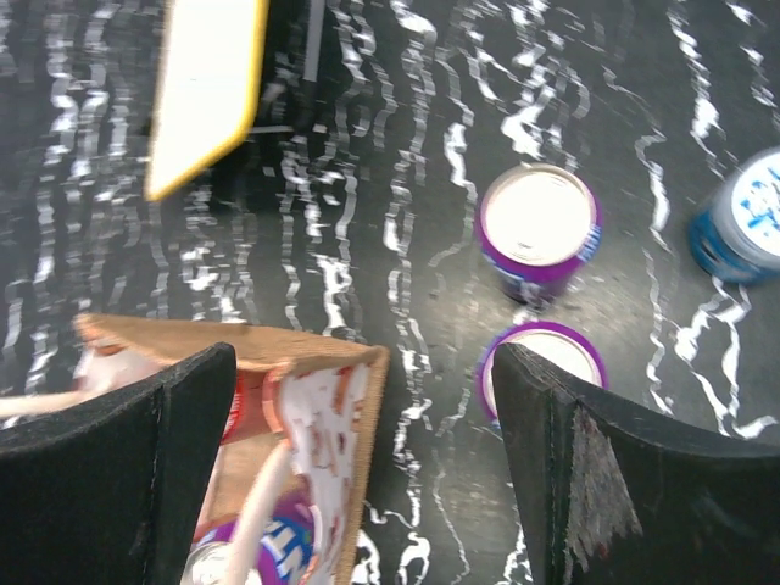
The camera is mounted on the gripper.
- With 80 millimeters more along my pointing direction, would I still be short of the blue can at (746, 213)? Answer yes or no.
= yes
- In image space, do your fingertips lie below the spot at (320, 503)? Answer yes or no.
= no
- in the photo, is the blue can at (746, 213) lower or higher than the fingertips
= higher
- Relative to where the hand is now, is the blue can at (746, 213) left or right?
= right
